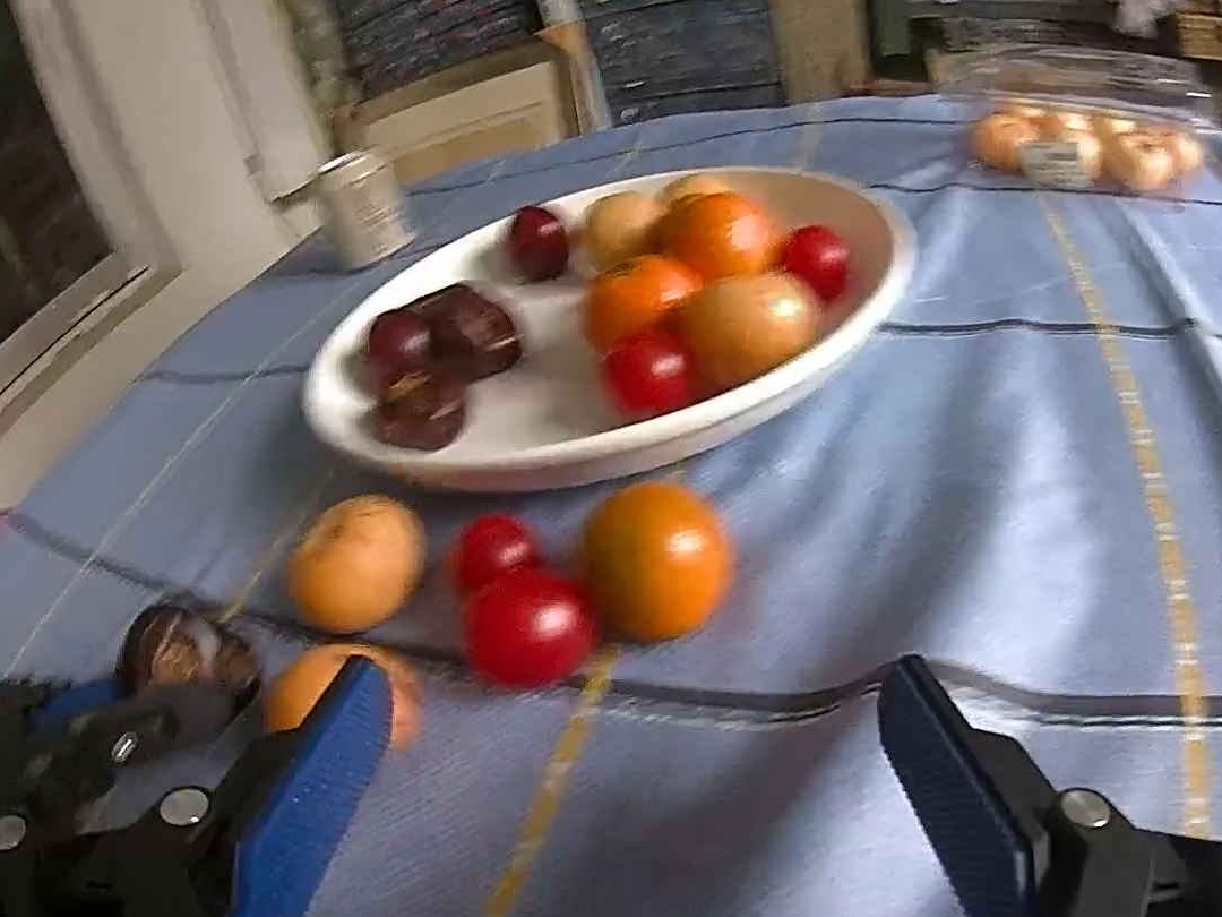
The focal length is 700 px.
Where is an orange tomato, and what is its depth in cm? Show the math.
Location: (651, 285)
Endpoints: (585, 324), (685, 265)
Size in pixels = sqrt((685 - 585)^2 + (324 - 265)^2) = 116 px
Real size: about 4.2 cm
Depth = focal length * real size / size in pixels = 700 * 4.2 / 116 = 25.3 cm
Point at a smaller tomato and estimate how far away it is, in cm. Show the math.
Location: (814, 255)
Endpoints: (792, 235), (847, 283)
Size in pixels = sqrt((847 - 792)^2 + (283 - 235)^2) = 73 px
Real size: about 2.8 cm
Depth = focal length * real size / size in pixels = 700 * 2.8 / 73 = 26.8 cm
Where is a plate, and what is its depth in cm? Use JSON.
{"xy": [543, 423], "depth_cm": 25.1}
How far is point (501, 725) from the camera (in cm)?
17.0
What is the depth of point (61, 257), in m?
1.030
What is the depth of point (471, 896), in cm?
13.5
